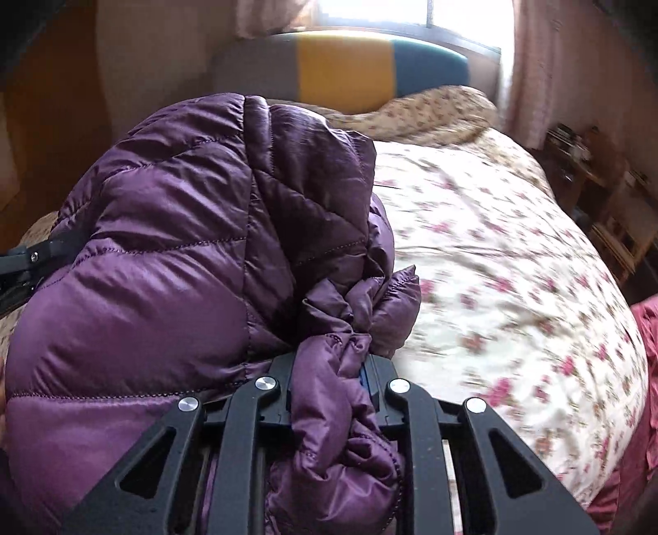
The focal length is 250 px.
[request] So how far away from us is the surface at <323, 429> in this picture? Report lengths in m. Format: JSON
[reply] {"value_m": 0.060}
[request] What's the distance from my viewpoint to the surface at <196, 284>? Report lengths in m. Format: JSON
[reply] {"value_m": 0.088}
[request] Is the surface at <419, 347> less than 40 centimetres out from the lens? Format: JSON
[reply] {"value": true}
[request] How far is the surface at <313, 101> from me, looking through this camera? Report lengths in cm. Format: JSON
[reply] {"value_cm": 82.0}
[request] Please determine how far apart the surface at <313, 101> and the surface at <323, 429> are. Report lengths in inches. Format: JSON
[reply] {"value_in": 41.2}
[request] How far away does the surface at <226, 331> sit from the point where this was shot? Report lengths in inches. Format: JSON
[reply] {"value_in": 3.6}
